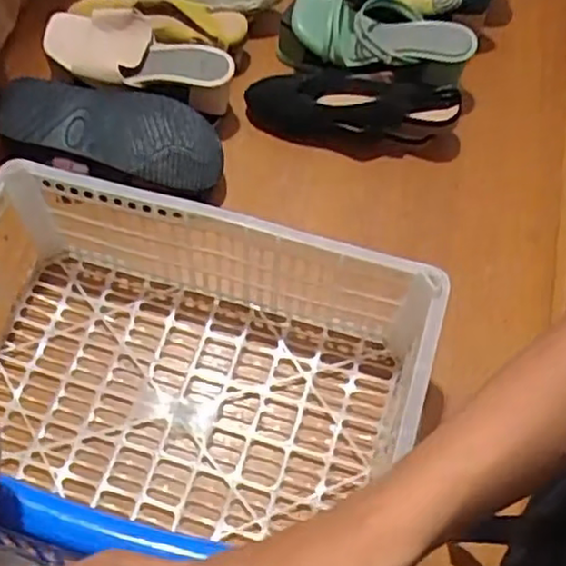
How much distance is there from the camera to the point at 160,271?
751 mm

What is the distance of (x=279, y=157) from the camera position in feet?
2.826

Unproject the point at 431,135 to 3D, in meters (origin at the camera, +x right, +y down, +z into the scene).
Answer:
(0.174, -0.171, 0.849)

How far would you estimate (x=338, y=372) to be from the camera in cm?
71.3

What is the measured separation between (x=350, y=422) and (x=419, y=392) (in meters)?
0.132

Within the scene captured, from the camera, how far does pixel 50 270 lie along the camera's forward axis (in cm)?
76.4

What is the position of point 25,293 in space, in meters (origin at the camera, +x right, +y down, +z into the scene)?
(-0.281, 0.012, 0.741)

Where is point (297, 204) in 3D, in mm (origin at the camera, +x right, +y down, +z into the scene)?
(17, -93, 855)

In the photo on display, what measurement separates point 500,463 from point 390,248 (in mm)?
514

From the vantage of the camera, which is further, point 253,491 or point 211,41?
point 211,41

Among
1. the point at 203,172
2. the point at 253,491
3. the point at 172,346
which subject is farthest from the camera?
the point at 203,172

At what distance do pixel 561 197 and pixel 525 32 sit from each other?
233 mm

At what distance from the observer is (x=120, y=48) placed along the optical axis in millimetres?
830

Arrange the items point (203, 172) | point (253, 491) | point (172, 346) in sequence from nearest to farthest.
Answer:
point (253, 491) → point (172, 346) → point (203, 172)

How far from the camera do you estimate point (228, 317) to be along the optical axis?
0.741 m

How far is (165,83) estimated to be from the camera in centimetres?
79.7

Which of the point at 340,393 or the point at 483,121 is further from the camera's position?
the point at 483,121

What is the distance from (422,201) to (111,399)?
0.436m

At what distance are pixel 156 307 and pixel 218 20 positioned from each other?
0.380 m

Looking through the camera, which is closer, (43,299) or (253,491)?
(253,491)

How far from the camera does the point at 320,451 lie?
2.215 feet

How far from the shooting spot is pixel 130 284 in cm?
75.6

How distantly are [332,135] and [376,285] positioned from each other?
0.850 ft
